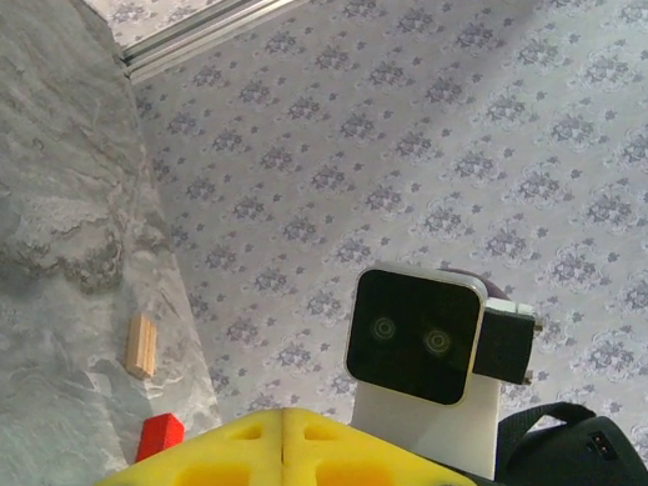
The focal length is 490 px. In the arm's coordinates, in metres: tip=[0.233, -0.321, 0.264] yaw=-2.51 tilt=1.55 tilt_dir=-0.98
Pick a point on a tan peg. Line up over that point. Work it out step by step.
Tan peg: pixel (141, 347)
Spot straight below the gripper: left of the image
Error right in the image ~ 0.169 m
Error up in the image ~ 0.322 m
Image right, in the arm's axes = (cos(yaw), sin(yaw)) = (cos(-2.51), sin(-2.51)) = (-0.807, -0.590)
Image up, in the arm's axes = (-sin(yaw), cos(yaw)) = (0.590, -0.807)
Move = error right * image right + error up * image up = 0.169 * (-0.807, -0.590) + 0.322 * (0.590, -0.807) = (0.054, -0.360) m
Target = tip + move = (0.233, -0.321) + (0.054, -0.360) = (0.287, -0.681) m
Distance to move = sqrt(0.054**2 + (-0.360)**2) = 0.364 m
Lined up before the move (within 0.02 m)? 0.364 >= 0.02, so no
